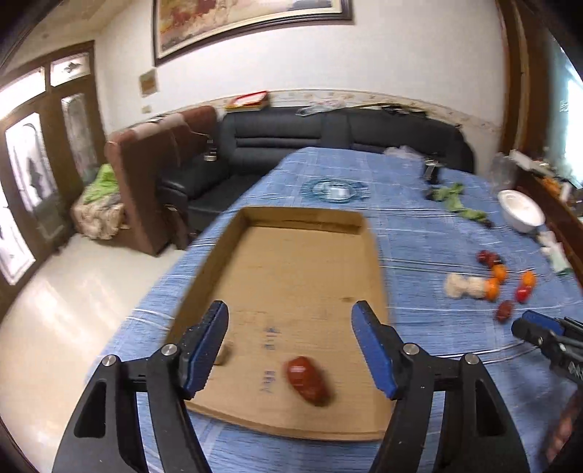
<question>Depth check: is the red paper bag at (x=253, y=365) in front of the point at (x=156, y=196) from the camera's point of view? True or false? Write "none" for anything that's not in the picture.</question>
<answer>none</answer>
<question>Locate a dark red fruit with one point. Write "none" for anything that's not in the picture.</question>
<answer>(x=307, y=379)</answer>
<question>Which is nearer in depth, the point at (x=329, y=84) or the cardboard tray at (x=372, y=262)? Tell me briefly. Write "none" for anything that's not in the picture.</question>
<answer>It's the cardboard tray at (x=372, y=262).</answer>
